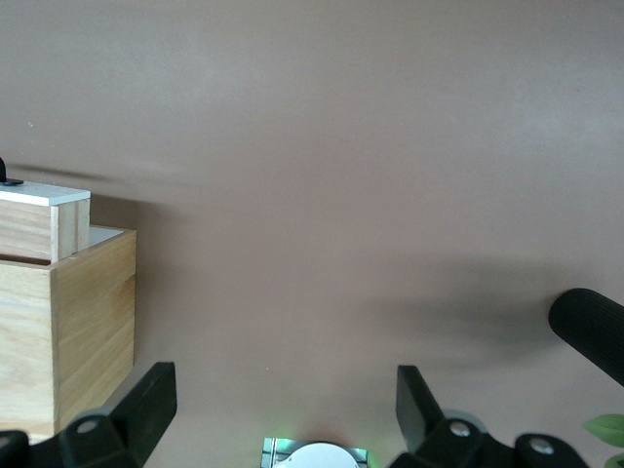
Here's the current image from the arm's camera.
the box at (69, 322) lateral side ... Left.
